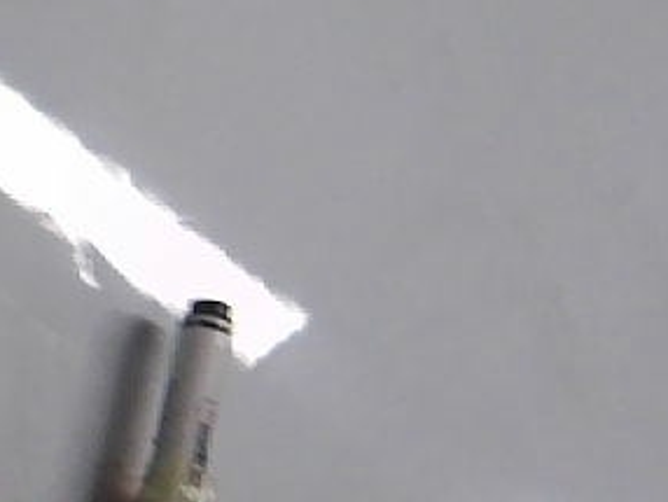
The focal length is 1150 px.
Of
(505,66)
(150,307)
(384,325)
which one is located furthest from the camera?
(505,66)

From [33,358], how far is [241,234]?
83mm

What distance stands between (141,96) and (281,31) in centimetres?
6.4

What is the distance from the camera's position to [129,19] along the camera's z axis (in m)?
0.33

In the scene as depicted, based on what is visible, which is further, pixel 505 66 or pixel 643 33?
pixel 643 33

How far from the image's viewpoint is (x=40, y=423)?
0.29 metres

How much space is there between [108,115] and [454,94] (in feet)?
0.51

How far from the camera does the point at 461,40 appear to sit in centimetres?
43.6

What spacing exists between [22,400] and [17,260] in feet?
0.12

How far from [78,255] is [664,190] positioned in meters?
0.30

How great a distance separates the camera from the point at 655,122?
0.53 meters

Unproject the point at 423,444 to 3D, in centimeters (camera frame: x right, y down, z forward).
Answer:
(3.0, 6.6, 39.7)

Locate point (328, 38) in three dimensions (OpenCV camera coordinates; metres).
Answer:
(-0.002, -0.070, 0.386)

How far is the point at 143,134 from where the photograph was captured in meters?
0.33

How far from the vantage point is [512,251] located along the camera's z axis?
1.457ft

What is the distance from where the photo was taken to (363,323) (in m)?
0.38

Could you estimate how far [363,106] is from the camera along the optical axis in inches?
15.51

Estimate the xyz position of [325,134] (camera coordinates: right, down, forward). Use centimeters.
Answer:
(-0.3, -3.8, 38.0)

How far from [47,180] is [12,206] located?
1.3 centimetres

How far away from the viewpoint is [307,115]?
375 mm

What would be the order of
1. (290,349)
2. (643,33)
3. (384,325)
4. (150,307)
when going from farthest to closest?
(643,33)
(384,325)
(290,349)
(150,307)

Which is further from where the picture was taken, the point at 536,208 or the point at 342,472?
the point at 536,208

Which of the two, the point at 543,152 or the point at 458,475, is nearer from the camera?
the point at 458,475
